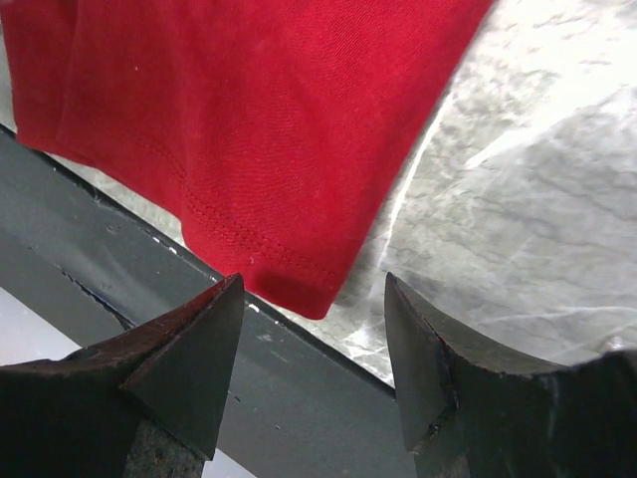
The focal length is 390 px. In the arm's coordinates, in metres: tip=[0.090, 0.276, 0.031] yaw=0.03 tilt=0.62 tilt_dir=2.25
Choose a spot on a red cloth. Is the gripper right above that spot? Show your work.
Red cloth: at (266, 119)
Spot straight below the gripper: (322, 275)
Error right in the image ≈ -0.023 m
Error up in the image ≈ 0.059 m
Image right, in the arm's axes = (cos(yaw), sin(yaw)) = (cos(0.03), sin(0.03)) = (1.000, 0.030)
Image up, in the arm's axes = (-sin(yaw), cos(yaw)) = (-0.030, 1.000)
Move = error right × image right + error up × image up = -0.023 × (1.000, 0.030) + 0.059 × (-0.030, 1.000) = (-0.025, 0.058) m
Target = tip + move = (0.090, 0.276) + (-0.025, 0.058) = (0.065, 0.334) m
Length of the move = √((-0.025)² + 0.058²) = 0.063 m
Lined up (within 0.02 m)? 0.063 ≥ 0.02, so no
